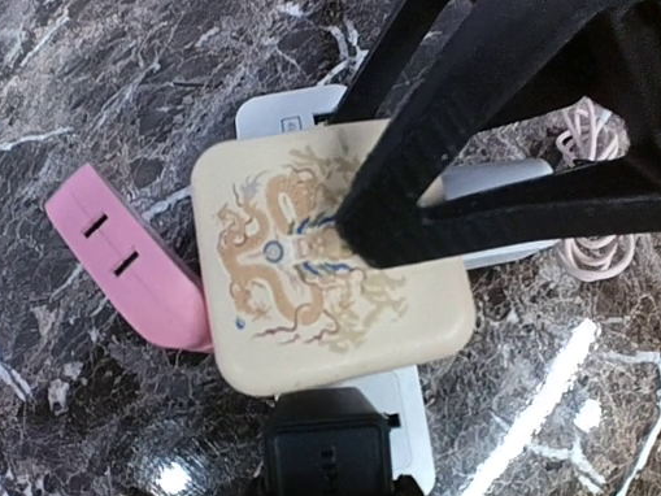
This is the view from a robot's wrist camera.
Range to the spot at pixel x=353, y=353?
8.6 centimetres

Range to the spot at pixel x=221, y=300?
8.7 centimetres

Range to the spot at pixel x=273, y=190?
9.2 centimetres

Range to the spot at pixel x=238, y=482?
16.2 centimetres

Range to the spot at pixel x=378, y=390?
15.5 centimetres

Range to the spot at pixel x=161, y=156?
19.5 centimetres

